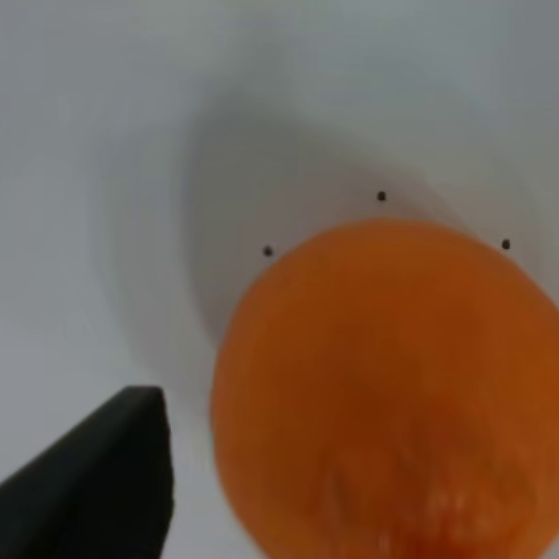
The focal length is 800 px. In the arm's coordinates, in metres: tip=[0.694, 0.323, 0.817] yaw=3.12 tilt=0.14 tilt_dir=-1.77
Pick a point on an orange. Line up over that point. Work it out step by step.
Orange: pixel (404, 396)
Spot straight below the gripper: (405, 381)
Error right in the image ≈ 0.000 m
Error up in the image ≈ -0.003 m
Image right, in the arm's axes = (cos(yaw), sin(yaw)) = (cos(3.12), sin(3.12)) = (-1.000, 0.022)
Image up, in the arm's axes = (-sin(yaw), cos(yaw)) = (-0.022, -1.000)
Move = error right · image right + error up · image up = 0.000 · (-1.000, 0.022) + (-0.003) · (-0.022, -1.000) = (0.000, 0.003) m
Goal = tip + move = (0.694, 0.323) + (0.000, 0.003) = (0.694, 0.326) m
Length of the move = √(0.000² + 0.003²) = 0.003 m
Already lined up (within 0.02 m)? 0.003 < 0.02, so yes
